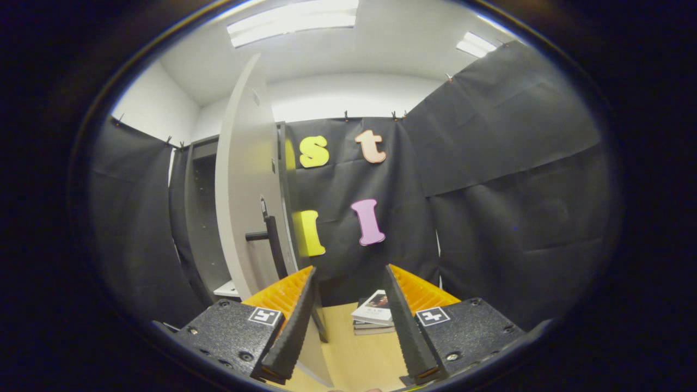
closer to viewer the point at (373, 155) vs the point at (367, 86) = point at (373, 155)
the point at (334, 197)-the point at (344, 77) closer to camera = point at (334, 197)
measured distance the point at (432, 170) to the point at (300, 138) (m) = 0.411
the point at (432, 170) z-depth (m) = 0.457
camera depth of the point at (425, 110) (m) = 0.432
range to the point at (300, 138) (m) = 0.500
